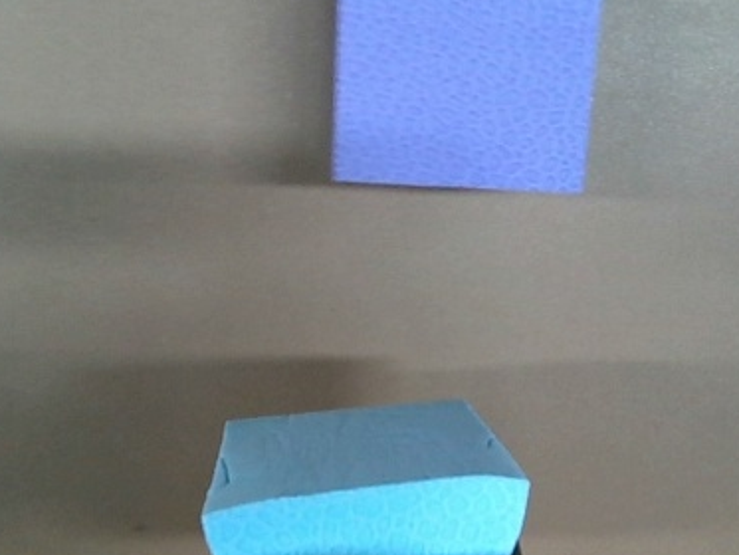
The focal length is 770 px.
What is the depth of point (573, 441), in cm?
25.4
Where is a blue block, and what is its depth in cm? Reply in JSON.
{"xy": [357, 522], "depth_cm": 13.6}
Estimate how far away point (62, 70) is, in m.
0.213
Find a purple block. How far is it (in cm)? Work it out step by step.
Pixel: (466, 12)
Edge pixels: (337, 44), (594, 58)
Span in pixels = √((594 - 337)² + (58 - 44)²) = 257 px
Real span ≈ 5.6 cm
Depth = focal length · real span / span in pixels = 770 · 5.6 / 257 = 16.8 cm
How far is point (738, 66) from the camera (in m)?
0.226
